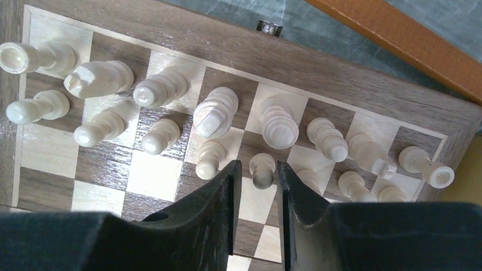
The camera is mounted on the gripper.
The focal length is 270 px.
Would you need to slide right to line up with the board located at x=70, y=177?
no
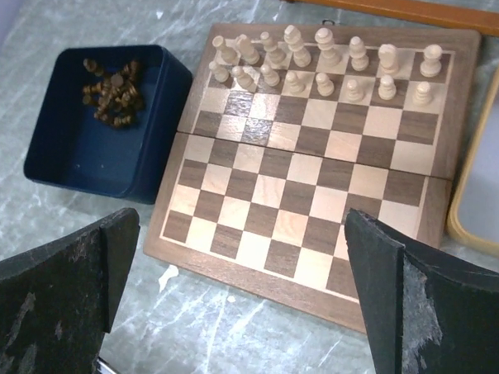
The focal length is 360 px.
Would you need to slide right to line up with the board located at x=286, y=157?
yes
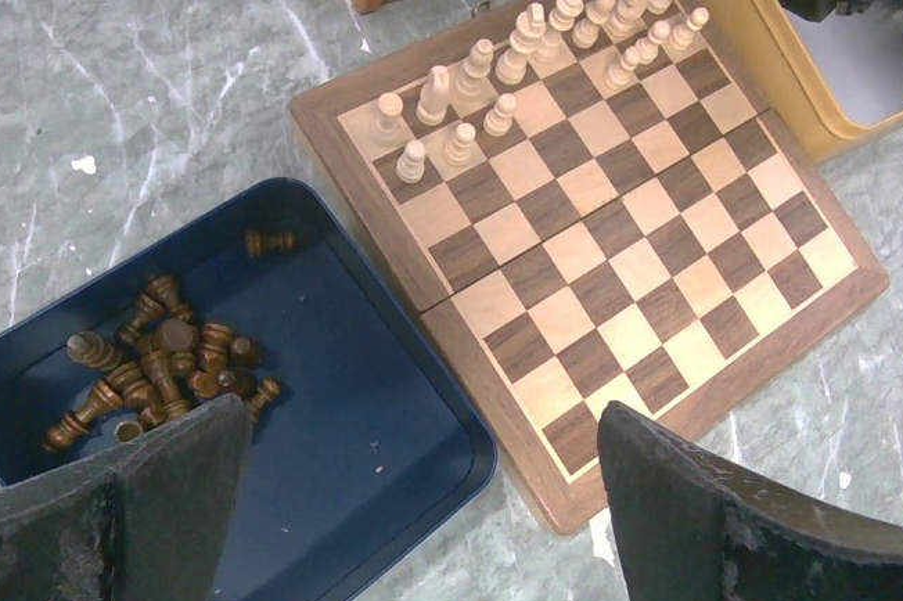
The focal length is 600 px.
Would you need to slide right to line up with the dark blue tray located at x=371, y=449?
no
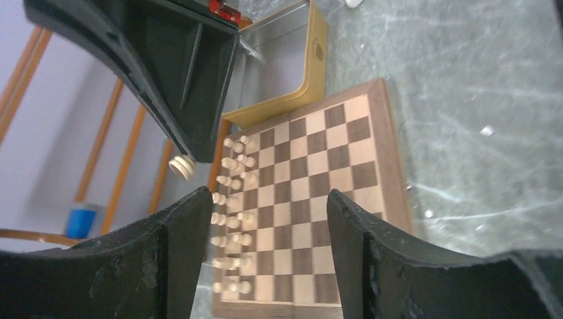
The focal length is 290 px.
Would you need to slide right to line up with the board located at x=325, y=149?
yes
